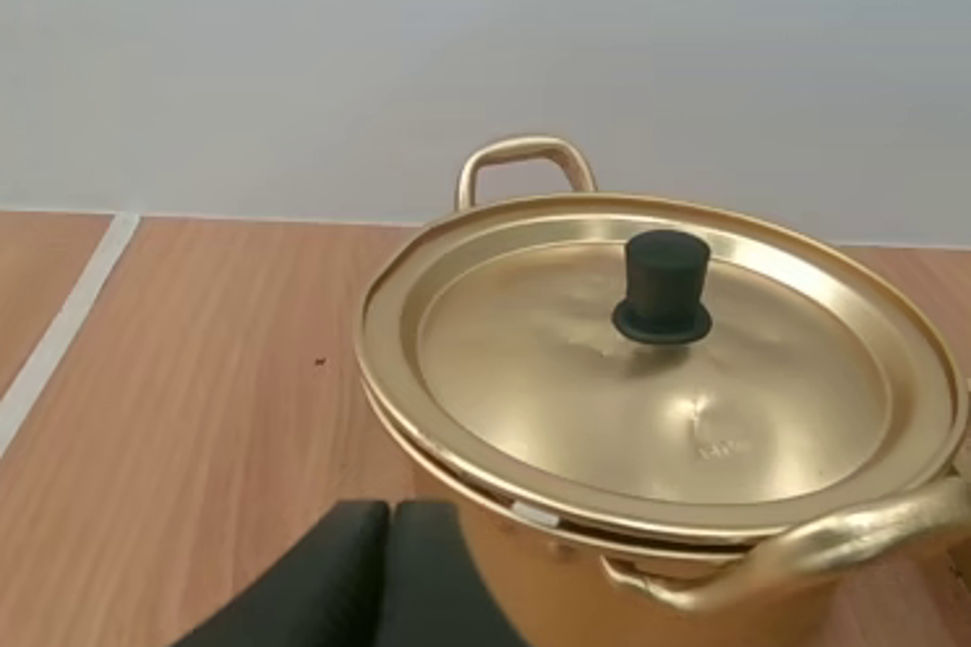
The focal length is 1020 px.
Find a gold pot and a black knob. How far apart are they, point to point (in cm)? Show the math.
Gold pot: at (669, 452), depth: about 24.8 cm
Black knob: at (664, 285), depth: about 27.6 cm
Offset in the image plane: about 4.1 cm
Depth offset = 27.6 - 24.8 = 2.8 cm
Total distance = sqrt(offset in the image plane^2 + depth offset^2) = sqrt(4.1^2 + 2.8^2) = 5.0 cm
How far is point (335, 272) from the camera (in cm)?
45.6
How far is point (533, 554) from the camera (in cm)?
24.6
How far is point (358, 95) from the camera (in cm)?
46.1
